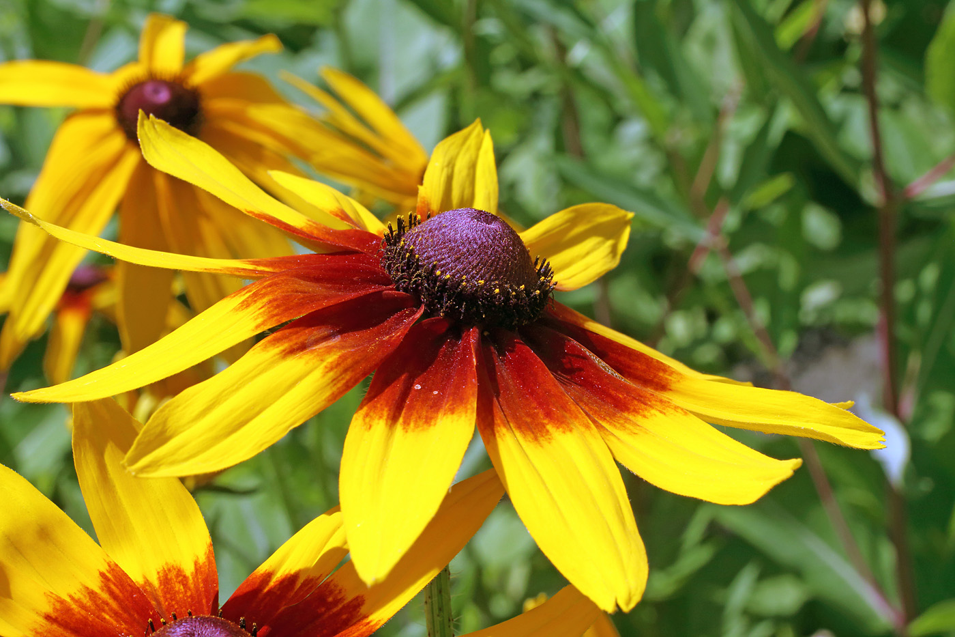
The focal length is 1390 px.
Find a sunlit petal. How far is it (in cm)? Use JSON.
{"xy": [560, 474], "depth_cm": 14.0}
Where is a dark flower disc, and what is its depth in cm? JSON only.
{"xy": [468, 269], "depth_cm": 16.4}
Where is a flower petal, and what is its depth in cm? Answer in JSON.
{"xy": [222, 329], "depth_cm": 14.8}
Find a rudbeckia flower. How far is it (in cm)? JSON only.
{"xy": [448, 366], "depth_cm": 15.5}
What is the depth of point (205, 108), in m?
0.245
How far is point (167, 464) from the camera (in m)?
0.132
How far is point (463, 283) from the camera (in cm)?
16.4
